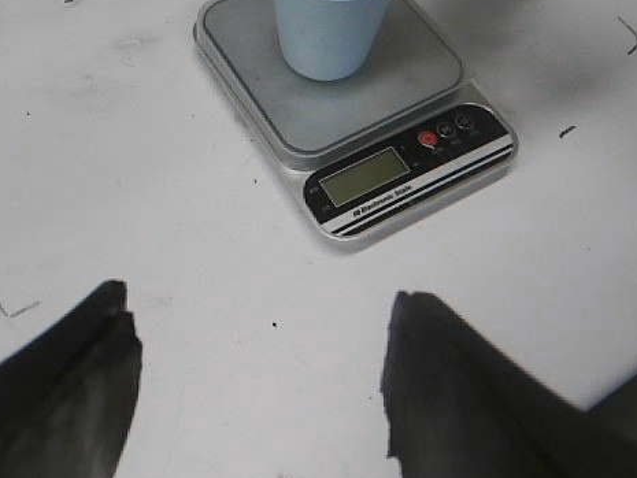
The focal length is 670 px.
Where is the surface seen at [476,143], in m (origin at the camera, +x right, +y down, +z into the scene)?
(0.099, -0.061, 0.429)

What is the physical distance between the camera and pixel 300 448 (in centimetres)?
35.9

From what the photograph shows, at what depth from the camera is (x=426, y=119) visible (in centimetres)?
43.3

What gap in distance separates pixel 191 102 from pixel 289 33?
101mm

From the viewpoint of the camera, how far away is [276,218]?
0.417m

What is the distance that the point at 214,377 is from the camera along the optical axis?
0.371 m

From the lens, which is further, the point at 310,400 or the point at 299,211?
the point at 299,211

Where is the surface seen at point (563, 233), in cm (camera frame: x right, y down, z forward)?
(15.0, -0.4, 42.8)

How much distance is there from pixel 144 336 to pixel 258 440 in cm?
8.4

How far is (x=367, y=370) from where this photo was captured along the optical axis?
380 millimetres

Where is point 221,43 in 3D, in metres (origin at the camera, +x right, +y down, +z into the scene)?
(-0.064, -0.129, 0.430)

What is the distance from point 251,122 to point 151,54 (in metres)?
0.107

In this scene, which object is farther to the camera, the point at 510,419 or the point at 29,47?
the point at 29,47

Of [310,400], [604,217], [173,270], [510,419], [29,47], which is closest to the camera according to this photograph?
[510,419]

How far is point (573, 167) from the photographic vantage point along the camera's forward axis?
17.74 inches

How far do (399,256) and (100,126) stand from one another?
214mm

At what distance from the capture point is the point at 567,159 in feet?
1.486

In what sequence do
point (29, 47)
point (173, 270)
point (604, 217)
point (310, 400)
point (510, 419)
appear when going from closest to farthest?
point (510, 419)
point (310, 400)
point (173, 270)
point (604, 217)
point (29, 47)

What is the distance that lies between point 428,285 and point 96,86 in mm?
261

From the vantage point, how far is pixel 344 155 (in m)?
0.414

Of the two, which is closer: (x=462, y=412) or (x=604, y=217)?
(x=462, y=412)

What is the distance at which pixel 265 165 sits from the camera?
17.08 inches

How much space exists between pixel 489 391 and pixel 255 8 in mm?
402
